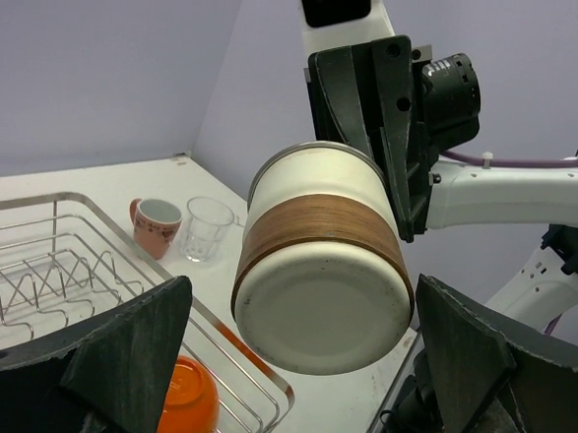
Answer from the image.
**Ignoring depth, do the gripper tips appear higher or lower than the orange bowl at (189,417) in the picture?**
Higher

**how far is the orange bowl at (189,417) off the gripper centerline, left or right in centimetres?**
Left 12.2 centimetres

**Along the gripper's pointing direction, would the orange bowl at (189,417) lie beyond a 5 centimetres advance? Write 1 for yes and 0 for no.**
0

